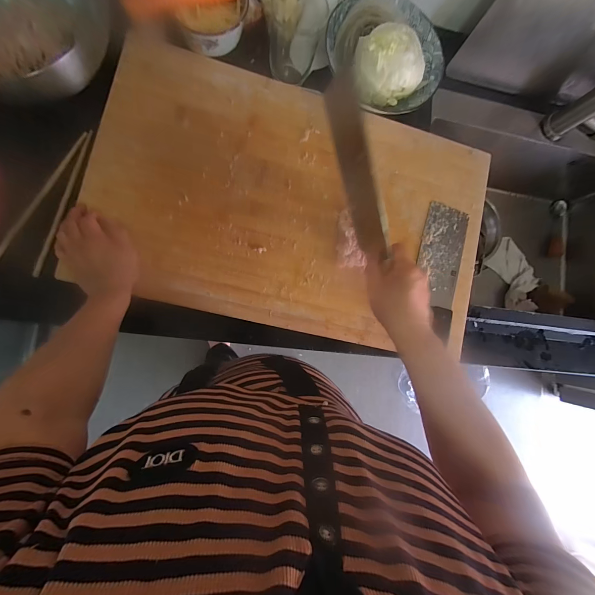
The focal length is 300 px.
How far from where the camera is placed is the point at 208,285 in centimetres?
45.1

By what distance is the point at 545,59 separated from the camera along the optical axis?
52.3cm

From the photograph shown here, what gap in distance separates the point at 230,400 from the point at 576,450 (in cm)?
206.2

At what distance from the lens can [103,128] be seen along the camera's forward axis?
43.3 cm

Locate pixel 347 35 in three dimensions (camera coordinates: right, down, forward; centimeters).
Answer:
(7.7, -40.3, 45.5)

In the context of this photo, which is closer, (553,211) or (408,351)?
(408,351)

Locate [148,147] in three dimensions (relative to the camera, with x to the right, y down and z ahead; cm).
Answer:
(-22.4, -22.6, 44.6)

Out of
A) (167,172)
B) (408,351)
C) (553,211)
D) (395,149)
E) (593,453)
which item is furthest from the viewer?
(593,453)

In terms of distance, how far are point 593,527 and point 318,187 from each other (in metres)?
2.115

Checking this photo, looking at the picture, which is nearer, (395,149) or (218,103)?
(218,103)

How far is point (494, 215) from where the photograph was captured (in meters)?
0.699

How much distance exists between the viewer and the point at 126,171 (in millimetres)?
438

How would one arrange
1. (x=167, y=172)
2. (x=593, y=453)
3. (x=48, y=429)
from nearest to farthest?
(x=48, y=429)
(x=167, y=172)
(x=593, y=453)

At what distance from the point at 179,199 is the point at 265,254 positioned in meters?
0.153

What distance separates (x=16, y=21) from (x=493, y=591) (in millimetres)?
708

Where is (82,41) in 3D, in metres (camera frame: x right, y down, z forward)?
(-0.275, -0.326, 0.377)

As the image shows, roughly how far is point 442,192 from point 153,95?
1.631 feet

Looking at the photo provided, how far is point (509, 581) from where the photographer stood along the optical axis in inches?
7.16

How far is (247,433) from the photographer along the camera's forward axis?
21.7 centimetres

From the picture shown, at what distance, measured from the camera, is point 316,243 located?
0.487 meters

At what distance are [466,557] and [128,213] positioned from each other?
51.3 centimetres

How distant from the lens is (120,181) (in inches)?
17.18

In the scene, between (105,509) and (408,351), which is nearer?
(105,509)
